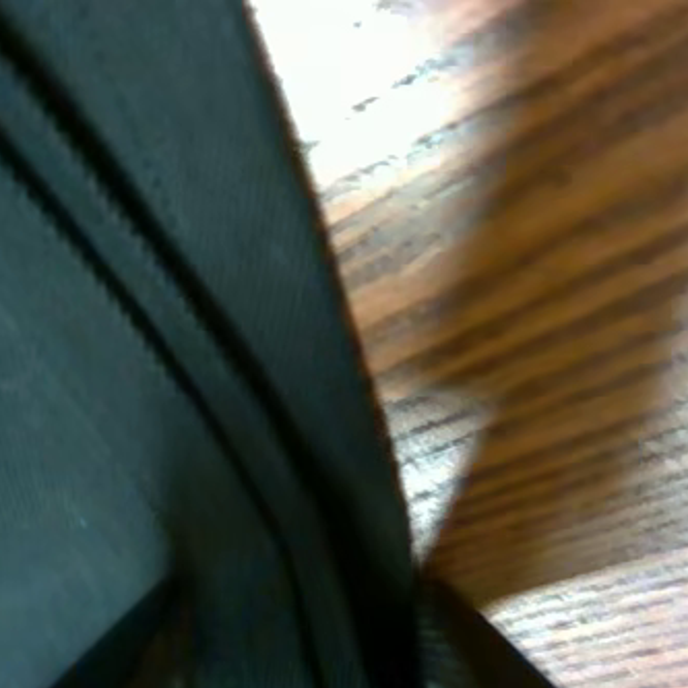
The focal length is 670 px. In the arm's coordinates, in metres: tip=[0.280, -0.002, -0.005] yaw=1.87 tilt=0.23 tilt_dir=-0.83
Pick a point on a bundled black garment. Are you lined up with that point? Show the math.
Bundled black garment: at (21, 476)
Spot straight below the gripper: (300, 615)
Gap right in the picture ≈ -0.041 m
Gap up in the picture ≈ 0.018 m
Picture right, in the arm's axes = (cos(yaw), sin(yaw)) = (cos(1.87), sin(1.87)) = (-0.295, 0.956)
Picture up, in the arm's axes = (-sin(yaw), cos(yaw)) = (-0.956, -0.295)
Move = gap right × picture right + gap up × picture up = -0.041 × (-0.295, 0.956) + 0.018 × (-0.956, -0.295) = (-0.005, -0.045) m
Goal = tip + move = (0.280, -0.002) + (-0.005, -0.045) = (0.275, -0.047) m
Length of the move = √((-0.005)² + (-0.045)²) = 0.045 m
Lined up (within 0.02 m)? 0.045 ≥ 0.02, so no
